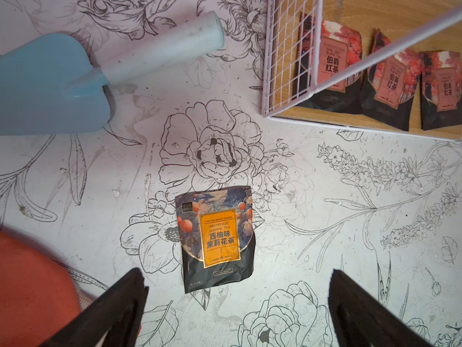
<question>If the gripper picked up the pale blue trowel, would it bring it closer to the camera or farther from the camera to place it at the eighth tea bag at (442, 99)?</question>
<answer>Farther.</answer>
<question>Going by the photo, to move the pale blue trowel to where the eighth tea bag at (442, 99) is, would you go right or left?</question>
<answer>Right.</answer>
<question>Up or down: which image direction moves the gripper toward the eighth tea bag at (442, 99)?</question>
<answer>Up.</answer>
